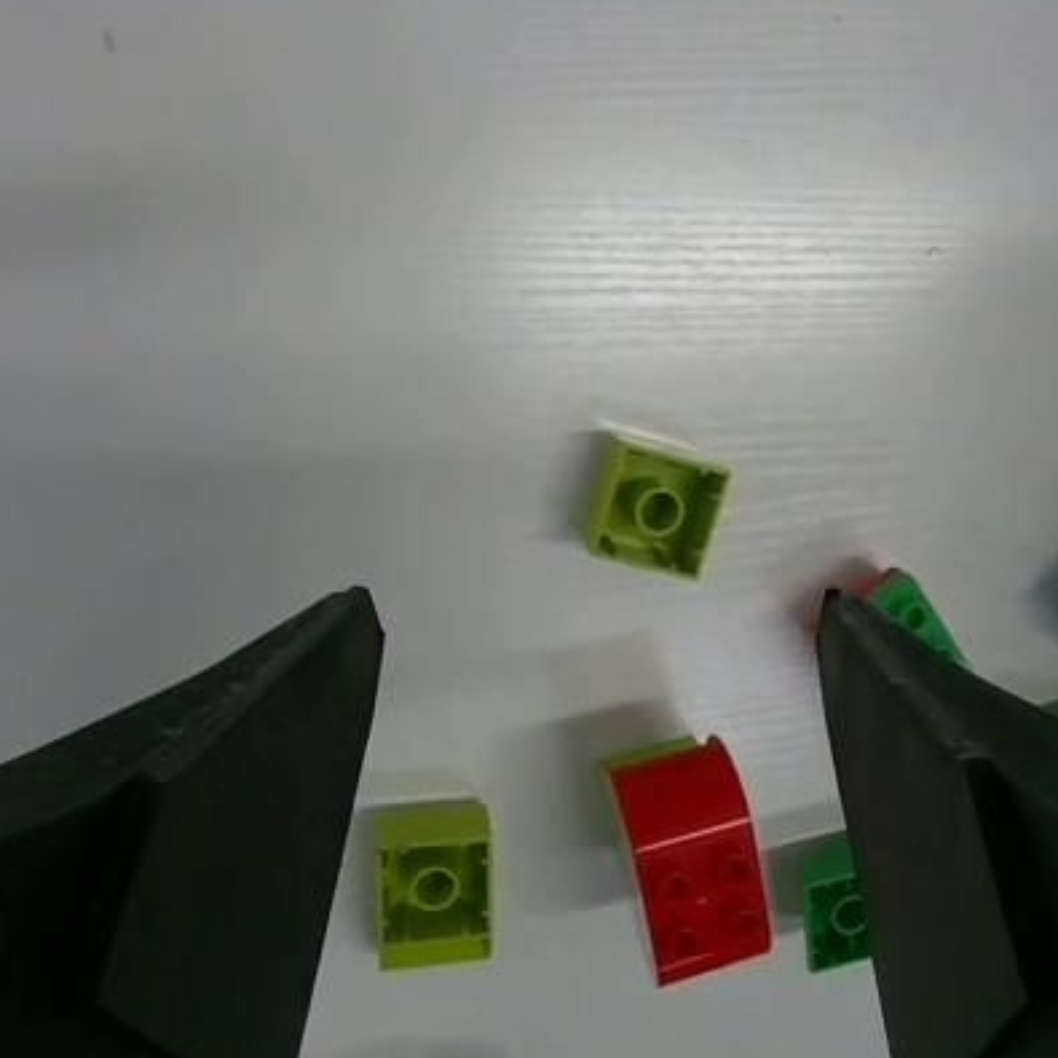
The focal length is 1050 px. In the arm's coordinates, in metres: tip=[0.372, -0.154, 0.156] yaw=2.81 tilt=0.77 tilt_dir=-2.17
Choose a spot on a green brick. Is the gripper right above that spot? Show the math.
Green brick: at (432, 845)
Where the gripper would land: (487, 480)
Offset right in the picture ≈ -0.020 m
Offset up in the picture ≈ -0.097 m
Picture right, in the arm's axes = (cos(yaw), sin(yaw)) = (cos(2.81), sin(2.81)) = (-0.946, 0.326)
Picture up, in the arm's axes = (-sin(yaw), cos(yaw)) = (-0.326, -0.946)
Move = offset right × picture right + offset up × picture up = -0.020 × (-0.946, 0.326) + (-0.097) × (-0.326, -0.946) = (0.051, 0.085) m
Goal = tip + move = (0.372, -0.154) + (0.051, 0.085) = (0.423, -0.069) m
Distance to move = √(0.051² + 0.085²) = 0.099 m
Lined up (within 0.02 m)? 0.099 ≥ 0.02, so no
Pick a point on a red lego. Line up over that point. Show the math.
Red lego: at (681, 802)
Where the gripper would land: (487, 480)
Offset right in the picture ≈ 0.042 m
Offset up in the picture ≈ -0.079 m
Picture right, in the arm's axes = (cos(yaw), sin(yaw)) = (cos(2.81), sin(2.81)) = (-0.946, 0.326)
Picture up, in the arm's axes = (-sin(yaw), cos(yaw)) = (-0.326, -0.946)
Move = offset right × picture right + offset up × picture up = 0.042 × (-0.946, 0.326) + (-0.079) × (-0.326, -0.946) = (-0.014, 0.088) m
Goal = tip + move = (0.372, -0.154) + (-0.014, 0.088) = (0.358, -0.066) m
Distance to move = √((-0.014)² + 0.088²) = 0.089 m
Lined up already (within 0.02 m)? 0.089 ≥ 0.02, so no
